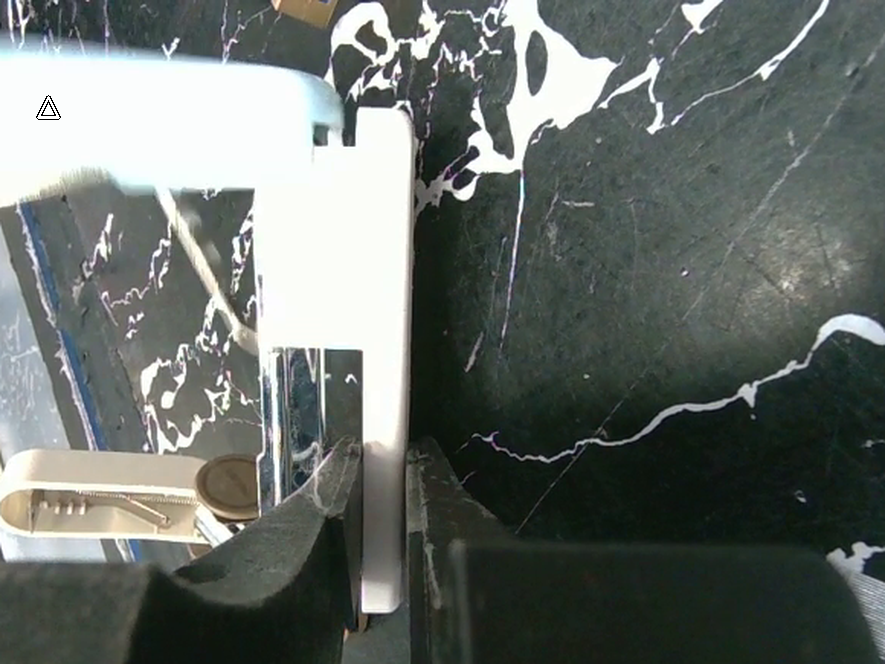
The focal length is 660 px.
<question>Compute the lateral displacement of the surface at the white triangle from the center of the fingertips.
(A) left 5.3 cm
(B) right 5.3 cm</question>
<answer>A</answer>
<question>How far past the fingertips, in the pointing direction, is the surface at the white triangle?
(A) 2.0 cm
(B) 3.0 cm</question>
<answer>A</answer>
